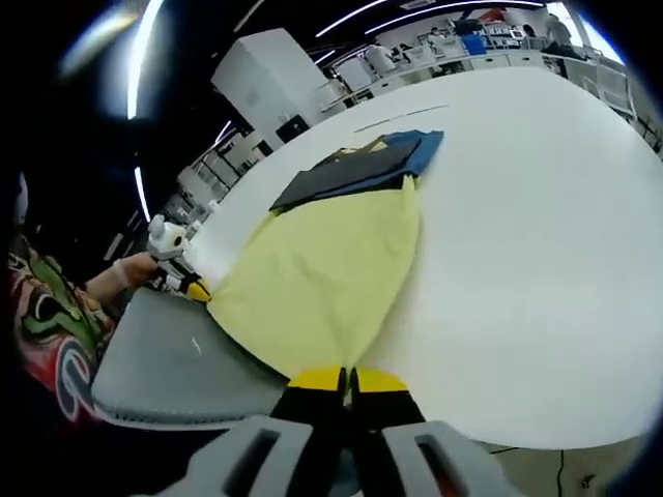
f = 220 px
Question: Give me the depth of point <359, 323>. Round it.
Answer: 0.15m

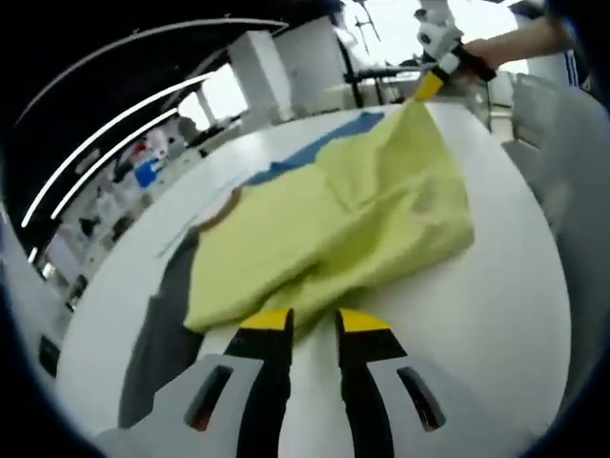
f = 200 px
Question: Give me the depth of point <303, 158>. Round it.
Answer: 0.39m

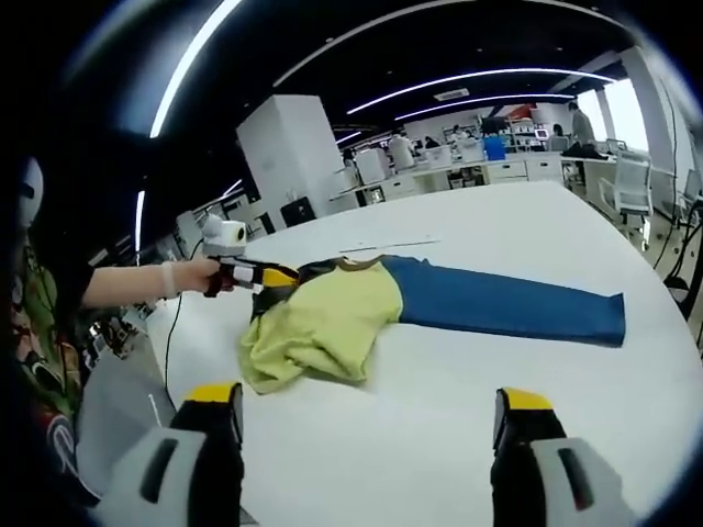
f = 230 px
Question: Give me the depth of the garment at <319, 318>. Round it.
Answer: 0.36m

